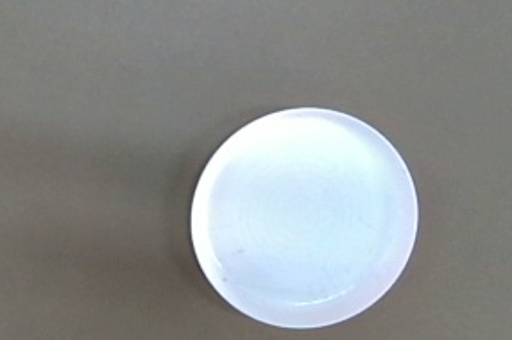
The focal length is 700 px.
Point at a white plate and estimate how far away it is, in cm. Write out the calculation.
Position in the image: (305, 208)
Edges: (192, 218), (416, 218)
Apparent span = 416 - 192 = 224 px
Actual span ~ 18.3 cm
Distance = focal length * actual span / apparent span = 700 * 18.3 / 224 = 57.2 cm
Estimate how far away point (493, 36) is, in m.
0.561
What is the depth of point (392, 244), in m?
0.573
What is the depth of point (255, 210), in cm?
57.5
